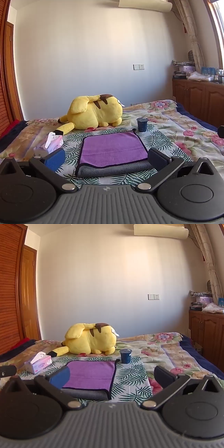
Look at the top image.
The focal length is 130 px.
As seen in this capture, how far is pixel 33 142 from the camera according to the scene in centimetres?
64.8

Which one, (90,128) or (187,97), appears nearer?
(90,128)

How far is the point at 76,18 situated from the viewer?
4.819ft

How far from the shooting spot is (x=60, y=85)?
1.711m

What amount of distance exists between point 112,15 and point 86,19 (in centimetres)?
38.0

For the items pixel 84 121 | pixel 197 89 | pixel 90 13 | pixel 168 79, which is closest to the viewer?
pixel 84 121

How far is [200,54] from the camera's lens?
1396mm

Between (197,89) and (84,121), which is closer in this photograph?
(84,121)

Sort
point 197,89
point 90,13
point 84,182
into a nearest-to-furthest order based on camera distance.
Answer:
point 84,182 < point 197,89 < point 90,13

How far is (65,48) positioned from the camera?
157.9cm

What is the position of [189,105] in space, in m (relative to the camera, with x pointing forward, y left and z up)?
(1.544, -1.069, 0.101)

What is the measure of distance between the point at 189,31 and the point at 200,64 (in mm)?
546

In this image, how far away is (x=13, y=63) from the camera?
1.433 metres

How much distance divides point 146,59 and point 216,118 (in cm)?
127.3

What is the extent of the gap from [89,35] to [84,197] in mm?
1926

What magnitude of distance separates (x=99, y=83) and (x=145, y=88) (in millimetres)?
684

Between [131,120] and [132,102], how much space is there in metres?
1.028

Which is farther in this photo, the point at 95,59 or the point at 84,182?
the point at 95,59

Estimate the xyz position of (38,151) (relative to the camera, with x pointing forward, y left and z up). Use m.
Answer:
(0.472, 0.319, -0.166)

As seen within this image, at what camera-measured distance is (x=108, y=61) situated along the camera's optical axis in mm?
1714

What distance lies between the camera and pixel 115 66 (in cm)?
174.0

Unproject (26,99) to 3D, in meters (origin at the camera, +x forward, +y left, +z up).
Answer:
(1.684, 1.329, 0.208)

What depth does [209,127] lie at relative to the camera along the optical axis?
653 mm
